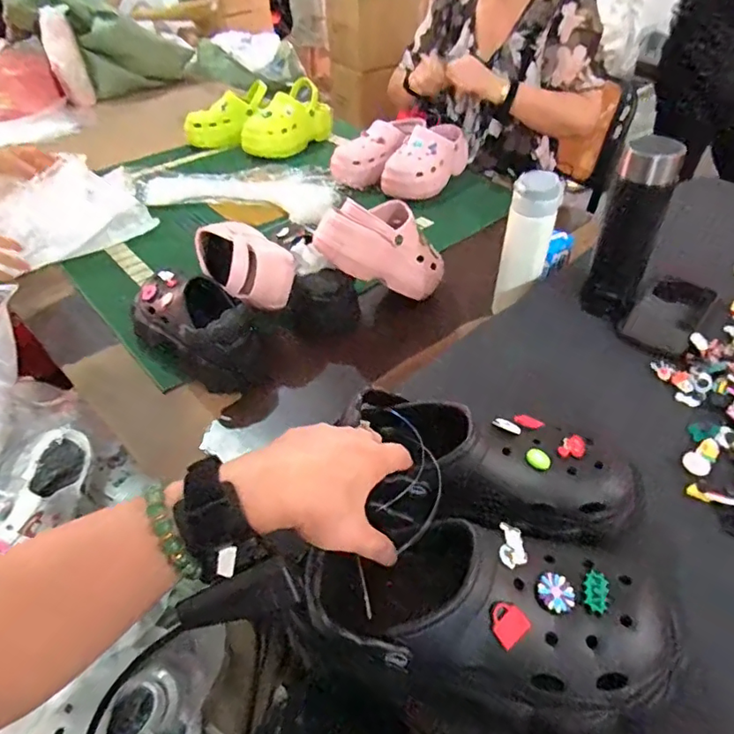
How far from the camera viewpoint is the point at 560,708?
33.3cm

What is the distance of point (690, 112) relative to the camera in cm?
152.6

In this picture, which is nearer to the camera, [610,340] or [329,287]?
[610,340]

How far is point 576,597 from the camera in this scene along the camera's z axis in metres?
0.349

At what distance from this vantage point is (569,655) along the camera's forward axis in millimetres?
334

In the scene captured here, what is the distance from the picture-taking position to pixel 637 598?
0.356 meters

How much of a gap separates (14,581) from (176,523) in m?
0.092

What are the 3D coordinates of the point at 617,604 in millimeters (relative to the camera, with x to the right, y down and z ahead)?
(161, 153, 349)

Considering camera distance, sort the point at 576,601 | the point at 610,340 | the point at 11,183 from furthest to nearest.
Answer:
the point at 11,183 > the point at 610,340 > the point at 576,601

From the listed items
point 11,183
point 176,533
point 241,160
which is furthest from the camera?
point 241,160

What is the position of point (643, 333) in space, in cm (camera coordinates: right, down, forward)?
(33.6, -4.0, 65.6)

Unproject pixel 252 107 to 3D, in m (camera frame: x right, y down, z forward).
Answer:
(-0.296, -0.673, 1.399)

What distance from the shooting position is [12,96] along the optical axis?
152.3cm

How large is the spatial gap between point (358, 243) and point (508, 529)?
0.468 meters

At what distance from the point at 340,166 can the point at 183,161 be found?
17.91 inches

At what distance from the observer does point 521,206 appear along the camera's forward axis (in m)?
0.742

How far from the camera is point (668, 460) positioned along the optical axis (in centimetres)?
53.0

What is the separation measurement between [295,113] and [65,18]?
0.820 metres

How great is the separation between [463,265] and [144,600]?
31.01 inches

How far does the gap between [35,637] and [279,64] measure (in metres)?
2.143

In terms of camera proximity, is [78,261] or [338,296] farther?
[78,261]

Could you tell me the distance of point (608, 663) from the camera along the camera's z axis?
0.333 metres

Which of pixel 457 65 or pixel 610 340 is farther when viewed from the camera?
pixel 457 65
